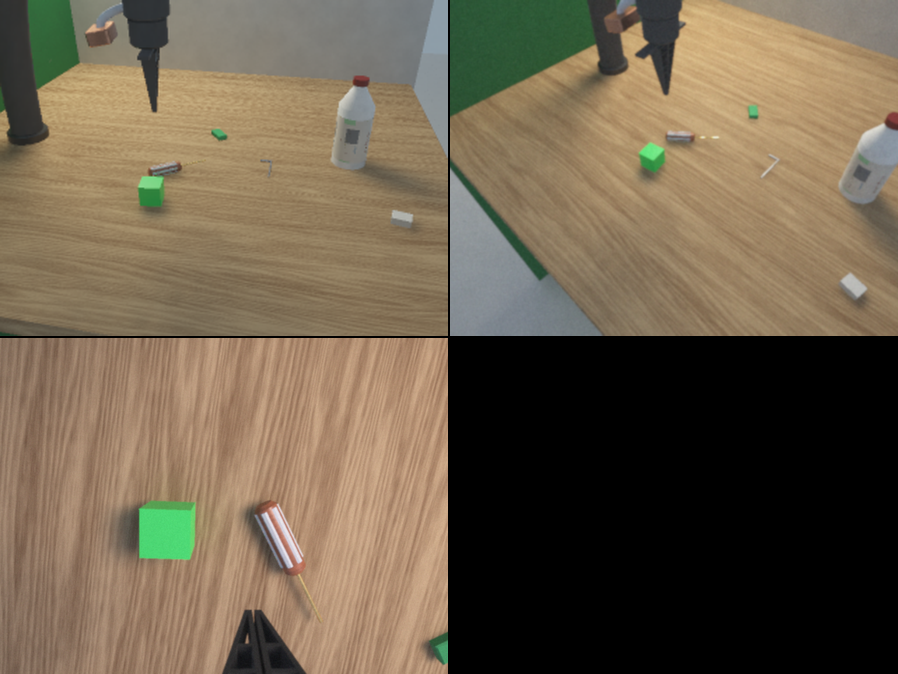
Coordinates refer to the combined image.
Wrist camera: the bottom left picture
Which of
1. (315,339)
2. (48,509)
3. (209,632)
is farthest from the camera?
(209,632)

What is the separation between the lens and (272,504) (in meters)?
0.26

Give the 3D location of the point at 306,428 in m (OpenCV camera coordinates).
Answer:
(0.070, -0.065, 0.265)

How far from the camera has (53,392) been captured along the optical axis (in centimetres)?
26.0

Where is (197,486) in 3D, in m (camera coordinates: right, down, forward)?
(-0.023, -0.017, 0.273)

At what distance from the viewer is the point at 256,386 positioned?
0.850ft

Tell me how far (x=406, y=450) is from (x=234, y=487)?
15.1 centimetres

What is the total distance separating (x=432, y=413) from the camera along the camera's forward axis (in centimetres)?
26.3

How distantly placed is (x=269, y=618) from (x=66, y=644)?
19.0 centimetres

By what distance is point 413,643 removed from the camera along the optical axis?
11.78 inches

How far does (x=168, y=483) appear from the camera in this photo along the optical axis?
0.895 ft

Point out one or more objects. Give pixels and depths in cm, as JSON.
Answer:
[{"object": "screwdriver", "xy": [282, 543], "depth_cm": 26.1}, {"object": "cube", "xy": [167, 530], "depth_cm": 24.0}]

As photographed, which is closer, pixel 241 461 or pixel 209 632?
pixel 241 461

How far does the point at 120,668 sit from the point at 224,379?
27.9 centimetres

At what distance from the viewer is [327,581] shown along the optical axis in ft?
0.95

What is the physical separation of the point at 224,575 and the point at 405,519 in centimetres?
17.0

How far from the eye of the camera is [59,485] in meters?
0.27

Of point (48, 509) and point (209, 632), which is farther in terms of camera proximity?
point (209, 632)
